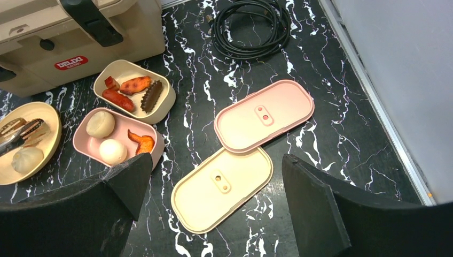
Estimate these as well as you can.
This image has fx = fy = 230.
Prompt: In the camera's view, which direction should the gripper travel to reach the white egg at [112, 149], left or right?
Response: left

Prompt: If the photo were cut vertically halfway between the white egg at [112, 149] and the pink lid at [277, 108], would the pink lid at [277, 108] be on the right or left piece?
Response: right

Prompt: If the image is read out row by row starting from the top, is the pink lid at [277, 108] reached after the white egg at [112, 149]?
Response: no

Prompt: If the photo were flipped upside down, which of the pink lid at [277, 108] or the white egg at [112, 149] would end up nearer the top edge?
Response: the white egg

